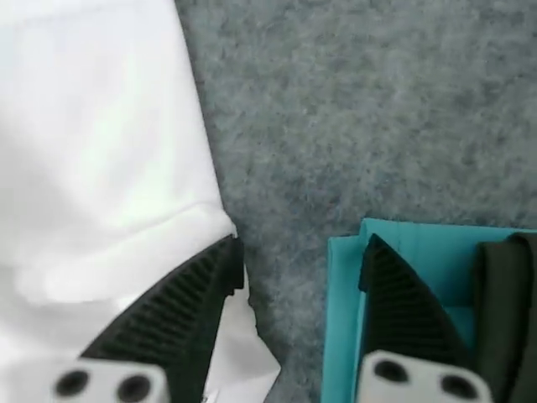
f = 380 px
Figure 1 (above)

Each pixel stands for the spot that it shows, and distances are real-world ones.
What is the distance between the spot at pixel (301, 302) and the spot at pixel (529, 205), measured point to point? Somewhere around 8.3 centimetres.
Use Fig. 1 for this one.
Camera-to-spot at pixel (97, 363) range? I'd say 7.7 centimetres.
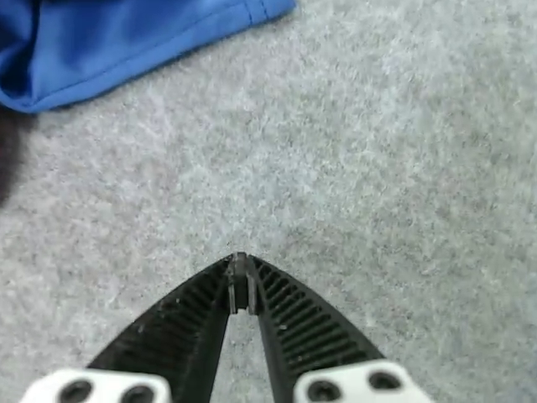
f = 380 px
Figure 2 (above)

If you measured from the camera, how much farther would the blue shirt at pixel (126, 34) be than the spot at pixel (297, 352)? Something like 5.7 centimetres.
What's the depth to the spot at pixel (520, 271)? Around 15.7 centimetres.
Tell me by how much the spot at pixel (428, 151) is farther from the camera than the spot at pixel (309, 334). Roughly 6.2 centimetres farther from the camera.
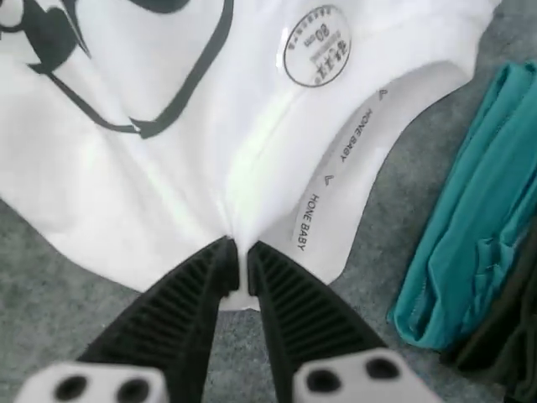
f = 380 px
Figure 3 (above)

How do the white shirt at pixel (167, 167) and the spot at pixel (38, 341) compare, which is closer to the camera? It's the white shirt at pixel (167, 167).
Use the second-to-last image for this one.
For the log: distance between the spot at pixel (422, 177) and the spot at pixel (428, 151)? ~1.1 centimetres
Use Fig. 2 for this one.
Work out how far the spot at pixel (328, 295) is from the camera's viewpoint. Maybe 15.4 centimetres.
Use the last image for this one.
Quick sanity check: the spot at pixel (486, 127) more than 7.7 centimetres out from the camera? yep
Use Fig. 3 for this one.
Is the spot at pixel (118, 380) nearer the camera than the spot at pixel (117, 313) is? yep
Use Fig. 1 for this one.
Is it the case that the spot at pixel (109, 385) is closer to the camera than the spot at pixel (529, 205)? yep
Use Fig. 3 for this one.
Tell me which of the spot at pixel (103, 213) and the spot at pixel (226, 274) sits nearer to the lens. Pretty sure it's the spot at pixel (226, 274).
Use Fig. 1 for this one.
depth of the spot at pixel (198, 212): Roughly 12.4 centimetres from the viewpoint.
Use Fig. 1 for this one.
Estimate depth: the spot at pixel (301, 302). Roughly 13.3 centimetres from the viewpoint.
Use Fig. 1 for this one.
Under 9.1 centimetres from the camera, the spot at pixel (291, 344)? nope
